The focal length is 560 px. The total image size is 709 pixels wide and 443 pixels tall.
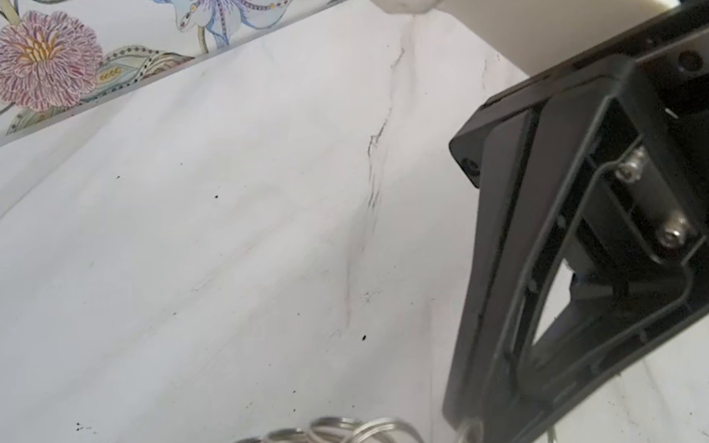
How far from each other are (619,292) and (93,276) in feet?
1.05

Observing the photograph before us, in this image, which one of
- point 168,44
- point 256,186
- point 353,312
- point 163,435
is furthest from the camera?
point 168,44

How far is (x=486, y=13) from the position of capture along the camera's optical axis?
0.15 meters

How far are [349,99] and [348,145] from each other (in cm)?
7.5

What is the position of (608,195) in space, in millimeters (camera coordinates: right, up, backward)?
(63, 6, -131)

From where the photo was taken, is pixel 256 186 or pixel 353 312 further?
pixel 256 186

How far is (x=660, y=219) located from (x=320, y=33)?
22.13 inches

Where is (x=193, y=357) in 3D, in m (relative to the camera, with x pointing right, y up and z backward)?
(-0.083, -0.068, -0.329)

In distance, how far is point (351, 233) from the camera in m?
0.40

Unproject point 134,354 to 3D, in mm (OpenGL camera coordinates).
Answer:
(-114, -66, -332)

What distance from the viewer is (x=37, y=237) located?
403 millimetres

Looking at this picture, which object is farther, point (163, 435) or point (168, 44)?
point (168, 44)

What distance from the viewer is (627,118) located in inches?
4.84

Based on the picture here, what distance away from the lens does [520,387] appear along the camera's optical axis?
12.2 cm

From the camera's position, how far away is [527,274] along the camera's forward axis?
0.12 m

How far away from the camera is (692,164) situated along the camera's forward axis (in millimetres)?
135

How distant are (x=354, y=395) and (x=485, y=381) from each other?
196 mm

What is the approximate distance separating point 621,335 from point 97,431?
260mm

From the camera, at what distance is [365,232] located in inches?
15.75

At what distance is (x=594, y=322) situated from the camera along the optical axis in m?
0.14

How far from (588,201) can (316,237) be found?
0.901 feet

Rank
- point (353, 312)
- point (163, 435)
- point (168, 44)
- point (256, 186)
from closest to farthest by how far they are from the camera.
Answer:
1. point (163, 435)
2. point (353, 312)
3. point (256, 186)
4. point (168, 44)

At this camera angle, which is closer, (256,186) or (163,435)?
(163,435)
